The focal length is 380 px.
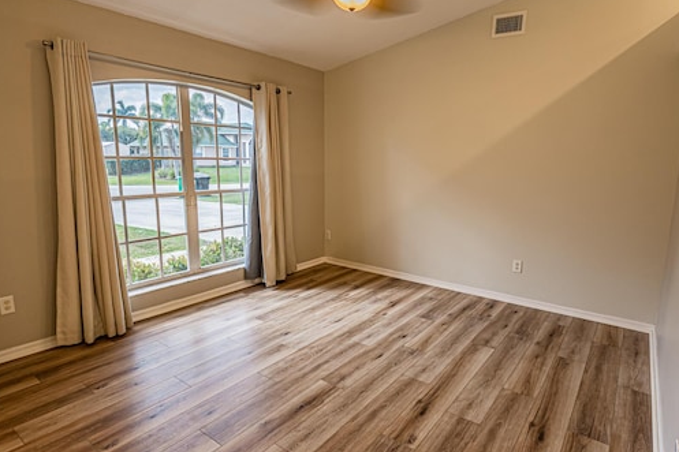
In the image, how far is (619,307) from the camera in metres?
3.09

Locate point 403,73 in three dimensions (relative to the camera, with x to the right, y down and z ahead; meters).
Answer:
(0.70, -1.65, 4.05)

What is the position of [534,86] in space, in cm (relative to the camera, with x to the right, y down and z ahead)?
(171, -122, 326)

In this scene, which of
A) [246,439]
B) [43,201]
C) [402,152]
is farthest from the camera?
[402,152]

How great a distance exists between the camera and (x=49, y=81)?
263 cm

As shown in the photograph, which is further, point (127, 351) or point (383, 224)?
point (383, 224)

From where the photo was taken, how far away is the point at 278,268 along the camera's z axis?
4.25 metres

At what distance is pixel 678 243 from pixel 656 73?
1.37m

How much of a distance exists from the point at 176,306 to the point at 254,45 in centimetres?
260

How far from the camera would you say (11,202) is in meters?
2.58

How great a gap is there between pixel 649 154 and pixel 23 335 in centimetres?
471

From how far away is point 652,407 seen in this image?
208 cm

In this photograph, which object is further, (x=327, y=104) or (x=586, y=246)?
(x=327, y=104)

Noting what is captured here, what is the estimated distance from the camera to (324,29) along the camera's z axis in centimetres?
354

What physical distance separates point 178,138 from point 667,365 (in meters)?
3.86

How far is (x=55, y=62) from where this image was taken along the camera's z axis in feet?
8.44

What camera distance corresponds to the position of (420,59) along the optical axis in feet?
12.8

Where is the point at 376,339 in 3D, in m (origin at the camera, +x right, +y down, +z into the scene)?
(0.29, 0.87, 2.95)

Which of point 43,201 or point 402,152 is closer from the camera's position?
point 43,201

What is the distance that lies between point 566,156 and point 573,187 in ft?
0.90

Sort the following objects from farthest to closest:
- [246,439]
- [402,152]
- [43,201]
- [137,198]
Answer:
[402,152] > [137,198] > [43,201] > [246,439]

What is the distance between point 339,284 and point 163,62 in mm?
2677

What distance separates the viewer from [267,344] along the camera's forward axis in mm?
2864
